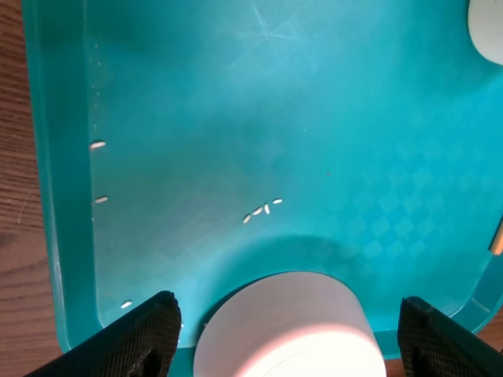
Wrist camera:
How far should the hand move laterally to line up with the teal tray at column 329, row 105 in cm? Roughly 2.0 centimetres right for the teal tray at column 329, row 105.
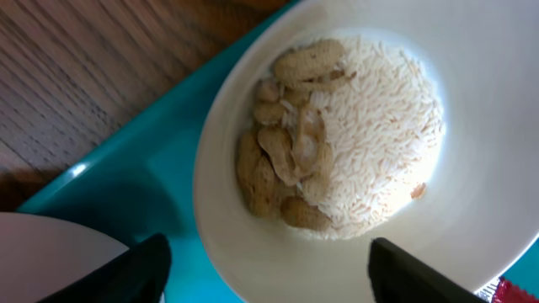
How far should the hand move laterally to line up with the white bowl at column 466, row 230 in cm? Roughly 8.0 centimetres right for the white bowl at column 466, row 230.
